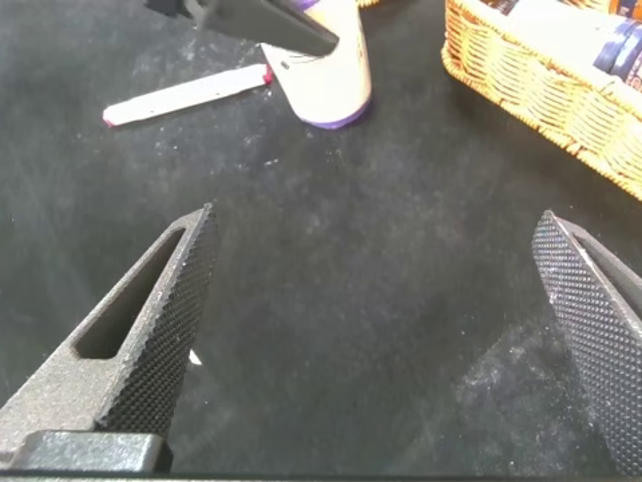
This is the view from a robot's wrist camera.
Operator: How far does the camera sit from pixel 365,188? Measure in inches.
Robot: 11.9 in
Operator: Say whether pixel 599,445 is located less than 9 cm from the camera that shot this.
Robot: no
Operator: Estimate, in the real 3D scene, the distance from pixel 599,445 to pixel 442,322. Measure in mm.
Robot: 99 mm
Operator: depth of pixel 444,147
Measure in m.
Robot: 0.297 m
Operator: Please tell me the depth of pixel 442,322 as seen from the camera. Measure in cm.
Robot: 25.4 cm
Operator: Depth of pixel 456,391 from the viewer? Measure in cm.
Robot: 23.7 cm
